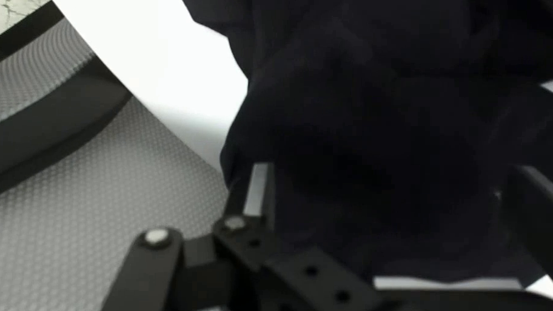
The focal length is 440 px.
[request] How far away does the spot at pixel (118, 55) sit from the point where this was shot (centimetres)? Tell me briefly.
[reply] Measured from the camera, the spot at pixel (118, 55) is 28.9 cm away.
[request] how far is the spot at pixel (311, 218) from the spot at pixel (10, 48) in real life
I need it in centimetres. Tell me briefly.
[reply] distance from the spot at pixel (10, 48) to the spot at pixel (311, 218) is roughly 43.3 cm
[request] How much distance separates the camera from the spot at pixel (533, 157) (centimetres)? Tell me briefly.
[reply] Seen from the camera, the spot at pixel (533, 157) lies at a depth of 19.1 cm.
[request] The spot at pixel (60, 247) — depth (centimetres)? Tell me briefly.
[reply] The spot at pixel (60, 247) sits 22.4 cm from the camera.
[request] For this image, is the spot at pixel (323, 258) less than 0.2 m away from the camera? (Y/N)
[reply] Y.
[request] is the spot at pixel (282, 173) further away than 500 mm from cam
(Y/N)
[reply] N.
